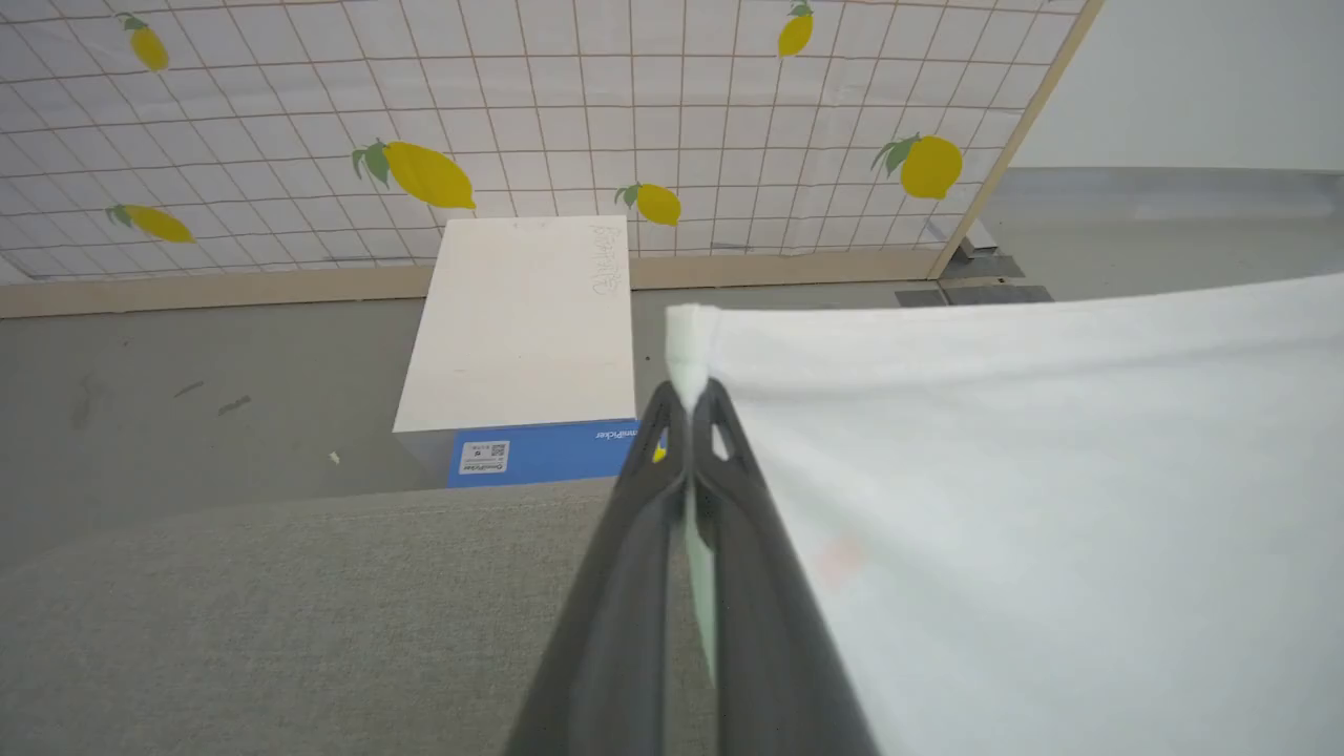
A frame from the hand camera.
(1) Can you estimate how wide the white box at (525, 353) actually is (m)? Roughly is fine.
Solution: 0.22 m
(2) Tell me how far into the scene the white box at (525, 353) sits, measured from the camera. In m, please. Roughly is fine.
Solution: 0.53 m
